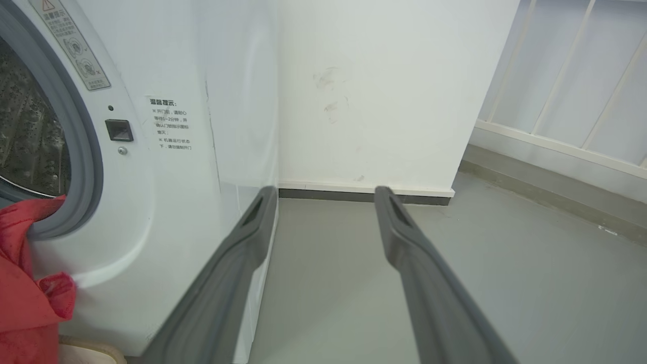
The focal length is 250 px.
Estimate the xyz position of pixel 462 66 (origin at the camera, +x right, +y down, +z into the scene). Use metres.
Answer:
(0.452, -0.364, 0.799)

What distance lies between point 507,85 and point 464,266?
1.070 meters

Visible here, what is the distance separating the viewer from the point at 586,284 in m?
0.716

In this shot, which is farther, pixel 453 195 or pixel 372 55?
pixel 453 195

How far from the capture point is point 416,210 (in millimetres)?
1003

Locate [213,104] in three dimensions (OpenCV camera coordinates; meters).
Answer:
(-0.104, -0.071, 0.236)

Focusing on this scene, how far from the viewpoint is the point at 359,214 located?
949 millimetres

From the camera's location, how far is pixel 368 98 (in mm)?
841

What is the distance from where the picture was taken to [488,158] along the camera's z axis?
1.361m

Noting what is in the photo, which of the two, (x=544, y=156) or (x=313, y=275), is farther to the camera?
(x=544, y=156)

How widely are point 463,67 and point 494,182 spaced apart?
71.2 centimetres

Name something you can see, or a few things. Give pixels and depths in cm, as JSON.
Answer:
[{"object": "dark baseboard", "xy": [364, 195], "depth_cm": 100.5}, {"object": "white railing", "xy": [557, 82], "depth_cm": 115.2}]

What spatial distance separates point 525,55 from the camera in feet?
3.939

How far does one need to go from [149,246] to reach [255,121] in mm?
246

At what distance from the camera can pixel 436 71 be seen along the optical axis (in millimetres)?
804

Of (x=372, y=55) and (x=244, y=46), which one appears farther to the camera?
(x=372, y=55)

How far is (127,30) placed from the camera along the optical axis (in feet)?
0.618

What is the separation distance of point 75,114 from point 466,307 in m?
0.350
